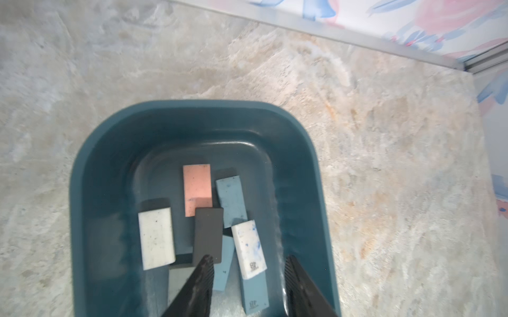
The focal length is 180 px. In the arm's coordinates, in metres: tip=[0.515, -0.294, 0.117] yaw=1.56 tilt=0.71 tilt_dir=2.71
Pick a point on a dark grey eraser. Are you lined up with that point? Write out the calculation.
Dark grey eraser: pixel (207, 236)
Spot straight below the gripper: (225, 234)
Offset right in the picture ~ -0.015 m
Offset up in the picture ~ 0.000 m
Picture right, in the arm's axes = (cos(yaw), sin(yaw)) = (cos(1.56), sin(1.56)) = (0.011, 1.000)
Picture up, in the arm's axes = (-sin(yaw), cos(yaw)) = (-1.000, 0.011)
Move = offset right * picture right + offset up * picture up = -0.015 * (0.011, 1.000) + 0.000 * (-1.000, 0.011) = (0.000, -0.015) m
Target = tip + move = (0.515, -0.294) + (0.000, -0.015) = (0.515, -0.309) m
Distance to move = sqrt(0.000**2 + (-0.015)**2) = 0.015 m
Lined up (within 0.02 m)? 0.015 < 0.02, so yes
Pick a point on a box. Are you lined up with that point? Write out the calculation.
Box: pixel (82, 192)
Spot straight below the gripper: (225, 234)
Offset right in the picture ~ -0.087 m
Offset up in the picture ~ 0.035 m
Picture right, in the arm's axes = (cos(yaw), sin(yaw)) = (cos(1.56), sin(1.56)) = (0.011, 1.000)
Picture up, in the arm's axes = (-sin(yaw), cos(yaw)) = (-1.000, 0.011)
Move = offset right * picture right + offset up * picture up = -0.087 * (0.011, 1.000) + 0.035 * (-1.000, 0.011) = (-0.036, -0.087) m
Target = tip + move = (0.515, -0.294) + (-0.036, -0.087) = (0.479, -0.381) m
Distance to move = sqrt((-0.036)**2 + (-0.087)**2) = 0.094 m
Lined up (within 0.02 m)? 0.094 >= 0.02, so no
